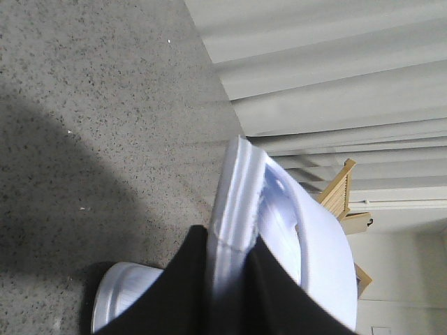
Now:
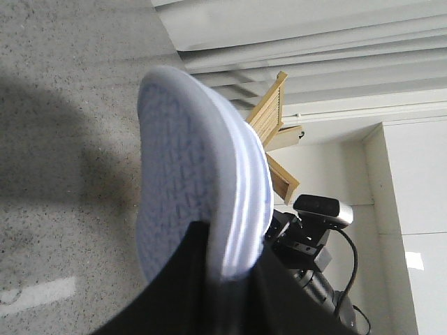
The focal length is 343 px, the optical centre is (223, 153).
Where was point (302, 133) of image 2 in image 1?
[370, 221]
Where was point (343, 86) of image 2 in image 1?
[414, 174]
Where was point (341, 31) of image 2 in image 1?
[411, 122]
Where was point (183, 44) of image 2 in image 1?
[253, 131]
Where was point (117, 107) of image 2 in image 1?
[196, 190]
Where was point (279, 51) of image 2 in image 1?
[346, 139]
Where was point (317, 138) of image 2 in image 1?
[387, 227]
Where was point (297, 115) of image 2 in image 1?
[365, 201]
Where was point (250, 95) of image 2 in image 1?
[315, 179]
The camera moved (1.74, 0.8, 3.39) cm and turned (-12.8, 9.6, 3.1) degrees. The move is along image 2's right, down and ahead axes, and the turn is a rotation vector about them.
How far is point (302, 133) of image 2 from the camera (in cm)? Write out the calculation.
Same point in image 1: (370, 221)
Lens distortion: small
With the camera's turn undone = (370, 221) rotated by (12.8, -9.6, -3.1) degrees = (305, 136)
Shift in x = 305 − 302 = 3 px, too small to triangulate
Estimated depth ≈ 170.6 cm
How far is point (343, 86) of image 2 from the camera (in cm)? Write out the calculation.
Same point in image 1: (414, 174)
Lens distortion: small
With the camera's turn undone = (414, 174) rotated by (12.8, -9.6, -3.1) degrees = (345, 90)
Shift in y = 90 − 86 = 4 px, too small to triangulate
Estimated depth ≈ 117.3 cm
